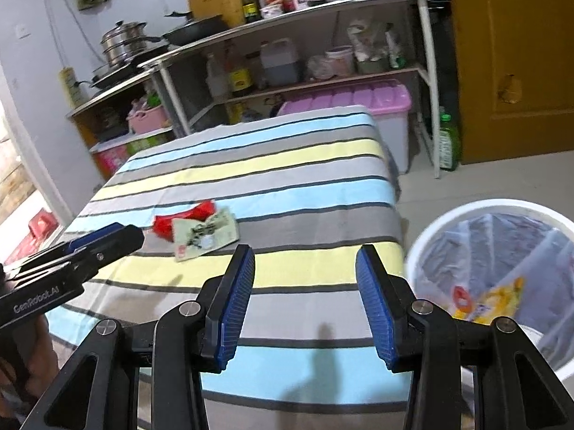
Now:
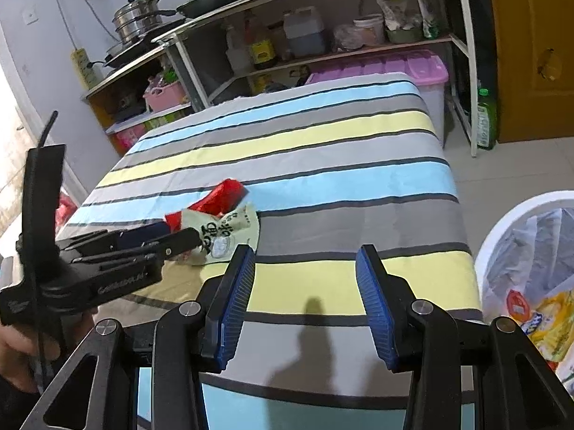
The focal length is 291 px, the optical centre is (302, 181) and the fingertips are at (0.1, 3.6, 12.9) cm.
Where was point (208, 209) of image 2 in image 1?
[197, 216]
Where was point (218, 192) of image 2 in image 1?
[205, 204]
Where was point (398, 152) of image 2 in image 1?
[349, 172]
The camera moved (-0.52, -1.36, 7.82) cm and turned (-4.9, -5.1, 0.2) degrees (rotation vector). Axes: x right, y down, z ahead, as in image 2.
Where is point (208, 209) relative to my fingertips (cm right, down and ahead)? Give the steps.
Match in image 1: (197, 216)
Lens distortion: too large to triangulate
Depth: about 27.5 cm
Right of the camera: about -9.3 cm
Down from the camera: about 2.7 cm
From the fingertips = (right, down, depth) - fingertips = (-9.3, 2.7, 27.5) - (0.1, 3.6, 12.9) = (-9.4, -0.9, 14.6) cm
If I closed now, would that point be between the fingertips? no
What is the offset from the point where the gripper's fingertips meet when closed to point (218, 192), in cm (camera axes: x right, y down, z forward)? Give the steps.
Match in image 1: (205, 204)
Lens distortion: too large to triangulate
Depth: about 28.1 cm
Right of the camera: about -8.4 cm
Down from the camera: about 1.1 cm
From the fingertips = (right, down, depth) - fingertips = (-8.4, 1.1, 28.1) - (0.1, 3.6, 12.9) = (-8.5, -2.5, 15.2) cm
If I closed now, would that point be between the fingertips? no
